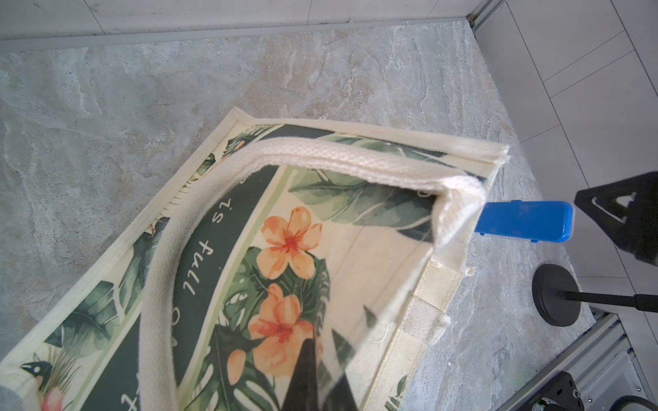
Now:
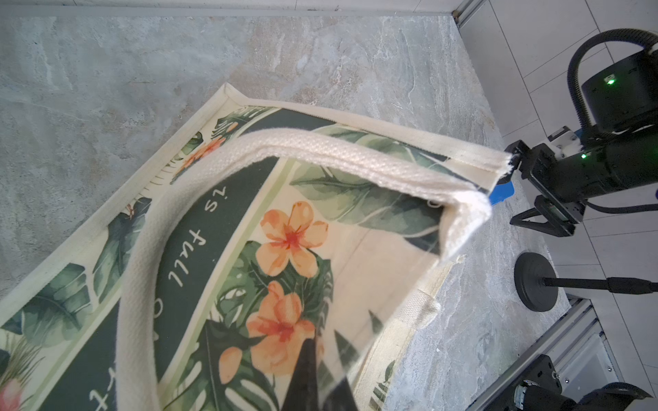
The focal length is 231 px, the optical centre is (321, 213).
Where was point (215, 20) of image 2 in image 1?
[230, 41]
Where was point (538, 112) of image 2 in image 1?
[560, 117]
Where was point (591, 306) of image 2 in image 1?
[619, 321]
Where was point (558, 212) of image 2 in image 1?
moved
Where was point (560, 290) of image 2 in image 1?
[583, 304]
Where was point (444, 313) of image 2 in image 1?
[456, 326]
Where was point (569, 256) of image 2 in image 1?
[593, 267]
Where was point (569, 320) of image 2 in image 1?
[593, 336]
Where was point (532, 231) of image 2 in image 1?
[552, 242]
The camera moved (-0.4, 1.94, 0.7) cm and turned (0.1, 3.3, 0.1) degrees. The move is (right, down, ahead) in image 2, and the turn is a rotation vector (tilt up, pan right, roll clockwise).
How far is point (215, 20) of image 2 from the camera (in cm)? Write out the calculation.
Same point in image 1: (230, 41)
Lens distortion: small, but non-square pixels can throw off triangulation
Depth ~ 35.6 cm
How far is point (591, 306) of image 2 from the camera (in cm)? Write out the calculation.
Same point in image 1: (619, 321)
Lens distortion: small, but non-square pixels can throw off triangulation
Depth ~ 53.6 cm
